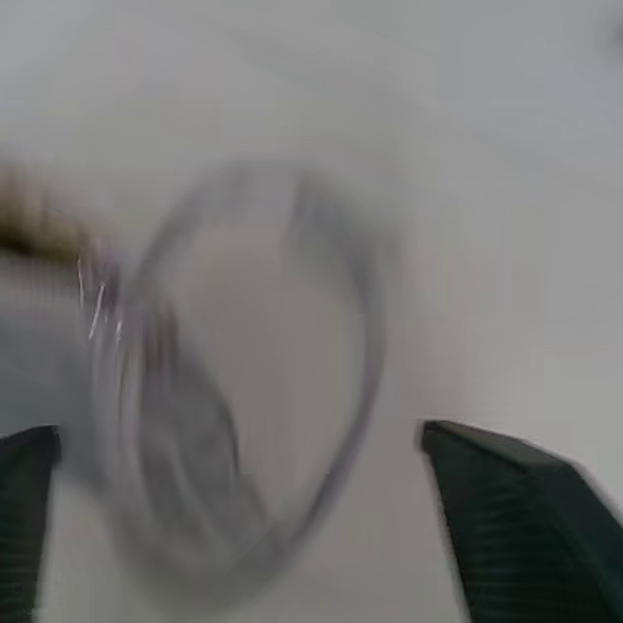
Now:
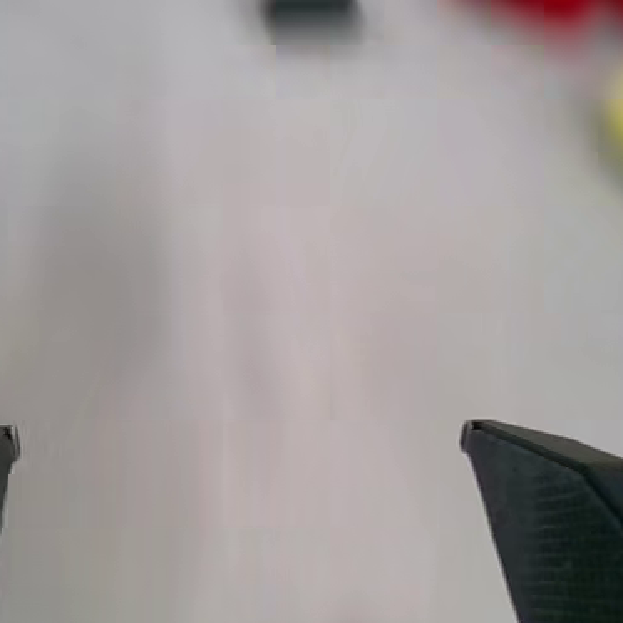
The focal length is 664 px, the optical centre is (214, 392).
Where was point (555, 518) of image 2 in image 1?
on the gripper
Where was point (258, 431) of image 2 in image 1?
out of view
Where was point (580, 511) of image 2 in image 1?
on the gripper
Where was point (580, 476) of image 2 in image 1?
on the gripper
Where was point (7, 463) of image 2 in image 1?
on the gripper
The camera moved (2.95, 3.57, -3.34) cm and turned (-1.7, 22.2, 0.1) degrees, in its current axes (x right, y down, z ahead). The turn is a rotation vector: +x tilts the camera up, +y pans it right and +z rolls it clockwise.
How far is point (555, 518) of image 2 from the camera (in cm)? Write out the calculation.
Same point in image 1: it moves with the camera, so can't triangulate
Depth ≈ 7.8 cm
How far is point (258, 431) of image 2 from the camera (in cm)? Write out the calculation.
Same point in image 1: out of view, so can't triangulate
Depth ≈ 20.3 cm
